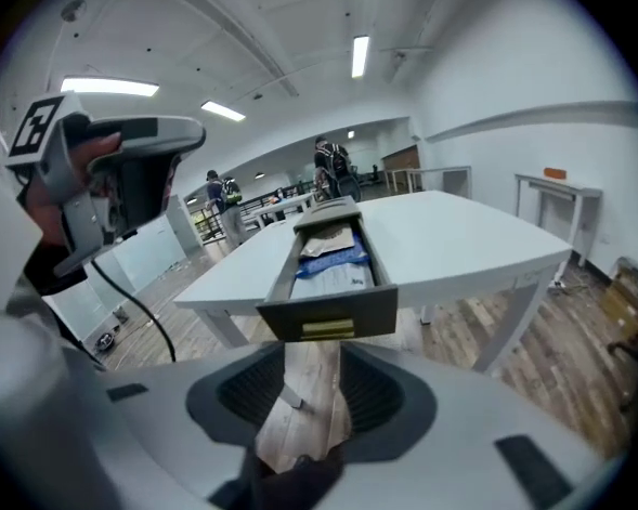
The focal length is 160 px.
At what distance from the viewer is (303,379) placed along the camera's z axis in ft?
2.425

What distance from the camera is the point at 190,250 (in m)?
4.845

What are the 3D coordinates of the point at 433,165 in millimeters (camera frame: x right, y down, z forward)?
(2900, -2277, 3397)

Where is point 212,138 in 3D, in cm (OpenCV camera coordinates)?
(-303.9, -345.5, 366.8)

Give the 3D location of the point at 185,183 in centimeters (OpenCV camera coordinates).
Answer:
(-451.6, -250.4, 438.6)

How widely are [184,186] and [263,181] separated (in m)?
2.837

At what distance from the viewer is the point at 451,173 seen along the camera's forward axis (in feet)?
9.231

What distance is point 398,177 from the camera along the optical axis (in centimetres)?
498.3

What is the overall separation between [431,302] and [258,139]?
524.0 cm

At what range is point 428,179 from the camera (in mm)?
3769

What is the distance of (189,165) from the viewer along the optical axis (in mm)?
4047

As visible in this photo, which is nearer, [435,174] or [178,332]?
[178,332]

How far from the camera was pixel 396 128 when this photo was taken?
398.4 centimetres

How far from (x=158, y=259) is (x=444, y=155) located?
802.7 centimetres

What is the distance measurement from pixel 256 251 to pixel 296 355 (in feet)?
2.520

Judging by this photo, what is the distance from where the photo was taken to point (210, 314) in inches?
12.95

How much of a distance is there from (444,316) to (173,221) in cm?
680.2

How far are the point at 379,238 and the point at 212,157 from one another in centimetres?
576.6

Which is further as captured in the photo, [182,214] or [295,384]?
[182,214]

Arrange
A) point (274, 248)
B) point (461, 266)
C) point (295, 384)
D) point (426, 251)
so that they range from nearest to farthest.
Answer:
point (461, 266) < point (426, 251) < point (274, 248) < point (295, 384)

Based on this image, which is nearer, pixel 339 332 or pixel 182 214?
pixel 339 332

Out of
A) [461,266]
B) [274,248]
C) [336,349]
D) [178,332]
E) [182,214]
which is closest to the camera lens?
[461,266]

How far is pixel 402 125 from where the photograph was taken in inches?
148.69
